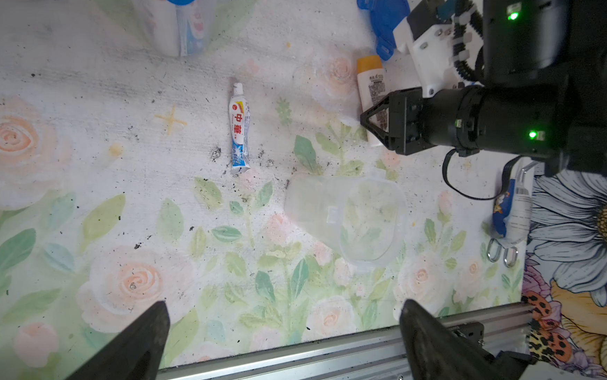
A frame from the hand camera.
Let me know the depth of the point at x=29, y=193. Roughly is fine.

8 in or so.

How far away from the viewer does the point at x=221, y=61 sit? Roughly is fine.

It's 11 in away.

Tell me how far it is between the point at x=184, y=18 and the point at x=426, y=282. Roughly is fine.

~21 in

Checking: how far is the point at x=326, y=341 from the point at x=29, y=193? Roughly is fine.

The distance is about 16 in.

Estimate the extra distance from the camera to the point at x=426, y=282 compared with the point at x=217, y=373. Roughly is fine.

Just about 7 in.

